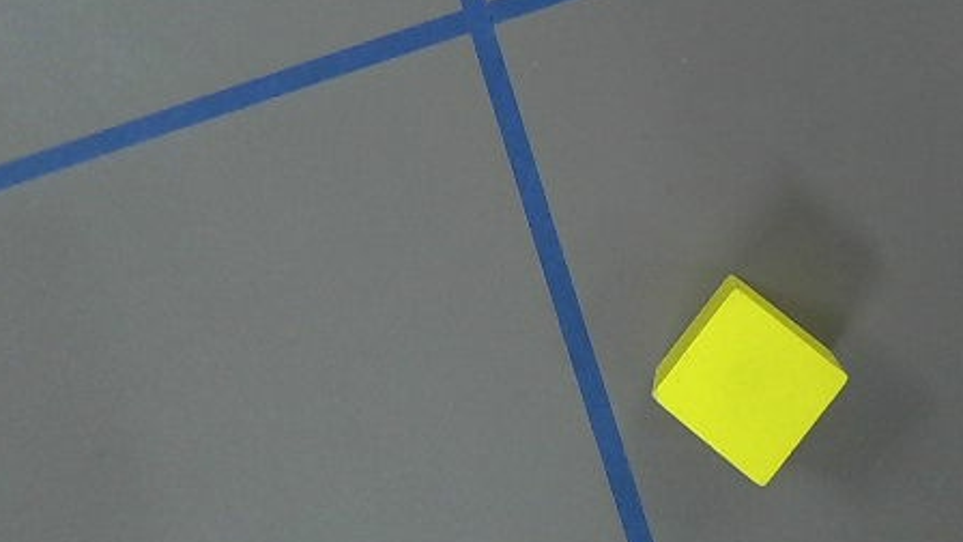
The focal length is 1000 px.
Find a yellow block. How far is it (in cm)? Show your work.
Position in the image: (744, 379)
Edges: (701, 437), (792, 323)
Span in pixels = √((792 − 701)² + (437 − 323)²) = 146 px
Actual span ≈ 5.2 cm
Distance = focal length × actual span / span in pixels = 1000 × 5.2 / 146 = 35.6 cm
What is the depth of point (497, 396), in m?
0.408
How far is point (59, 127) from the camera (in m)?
0.424
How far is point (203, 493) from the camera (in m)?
0.416
